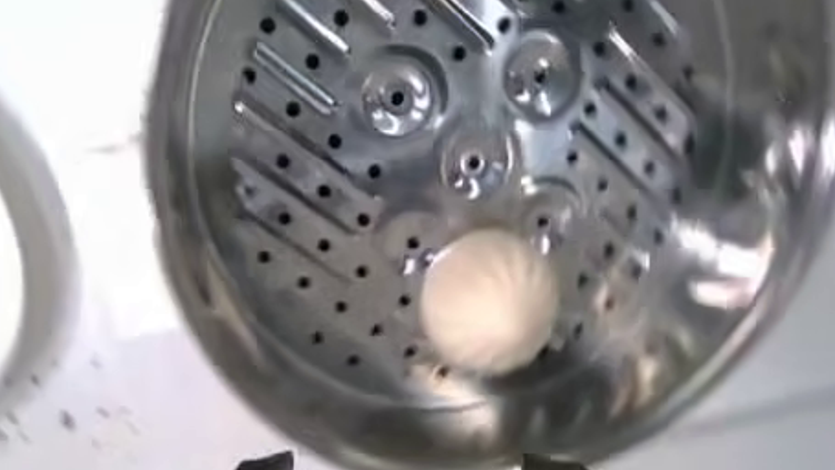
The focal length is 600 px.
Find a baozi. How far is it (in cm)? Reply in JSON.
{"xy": [483, 302], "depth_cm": 31.1}
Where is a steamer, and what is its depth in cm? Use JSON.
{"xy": [340, 169], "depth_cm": 31.1}
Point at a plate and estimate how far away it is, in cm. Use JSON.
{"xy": [44, 259], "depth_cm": 43.9}
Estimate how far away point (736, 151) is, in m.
0.32
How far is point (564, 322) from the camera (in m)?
0.36
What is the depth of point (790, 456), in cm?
52.0
